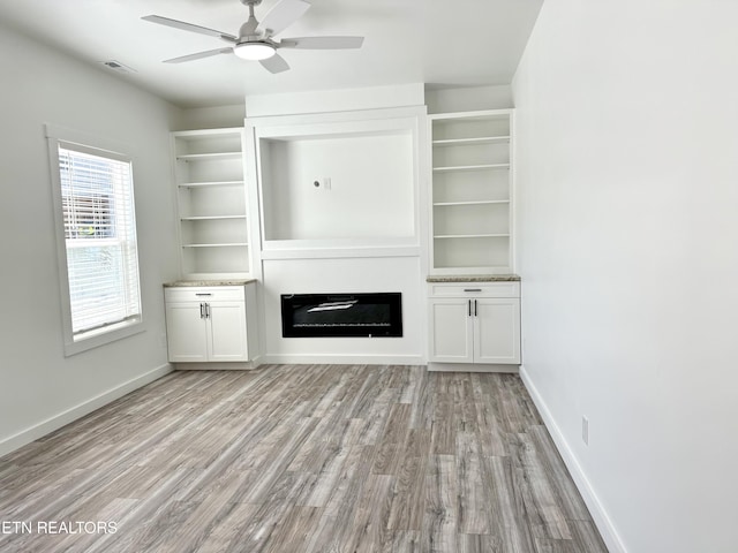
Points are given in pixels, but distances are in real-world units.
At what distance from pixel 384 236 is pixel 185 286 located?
2068 mm

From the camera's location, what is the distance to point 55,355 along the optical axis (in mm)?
3391

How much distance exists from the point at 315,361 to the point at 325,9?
326 centimetres

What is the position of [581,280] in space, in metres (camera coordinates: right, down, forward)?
(1.02, 0.02, 2.25)

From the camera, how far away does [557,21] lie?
8.72 feet

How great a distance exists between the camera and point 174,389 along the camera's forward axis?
4.23 metres

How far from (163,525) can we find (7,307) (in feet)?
6.17

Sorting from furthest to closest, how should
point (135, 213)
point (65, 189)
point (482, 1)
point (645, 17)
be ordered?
point (135, 213)
point (65, 189)
point (482, 1)
point (645, 17)

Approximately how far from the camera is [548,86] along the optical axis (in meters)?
2.96

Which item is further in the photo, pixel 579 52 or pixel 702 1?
pixel 579 52

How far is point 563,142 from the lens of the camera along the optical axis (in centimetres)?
259

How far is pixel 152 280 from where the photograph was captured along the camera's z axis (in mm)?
4574

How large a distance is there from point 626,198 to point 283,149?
13.3 feet

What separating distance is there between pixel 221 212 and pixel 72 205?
1.76 meters

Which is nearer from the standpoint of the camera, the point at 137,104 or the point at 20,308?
the point at 20,308

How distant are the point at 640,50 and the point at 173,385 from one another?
4.29 metres

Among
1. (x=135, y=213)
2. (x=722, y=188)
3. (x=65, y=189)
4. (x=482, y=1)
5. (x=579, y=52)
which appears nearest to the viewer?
(x=722, y=188)

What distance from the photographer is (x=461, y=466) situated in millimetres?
2629

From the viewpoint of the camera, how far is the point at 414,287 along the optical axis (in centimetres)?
475

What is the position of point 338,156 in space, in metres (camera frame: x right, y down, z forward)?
(-0.33, -1.28, 5.01)

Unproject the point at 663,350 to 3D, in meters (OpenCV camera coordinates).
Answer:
(0.87, 0.22, 1.39)

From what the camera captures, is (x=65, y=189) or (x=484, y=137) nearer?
(x=65, y=189)

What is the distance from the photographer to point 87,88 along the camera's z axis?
379cm
